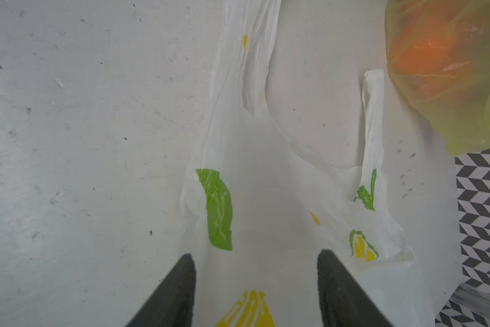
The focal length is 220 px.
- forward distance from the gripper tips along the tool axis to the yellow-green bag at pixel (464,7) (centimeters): 20
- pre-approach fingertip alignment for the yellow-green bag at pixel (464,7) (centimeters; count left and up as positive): -22, 10
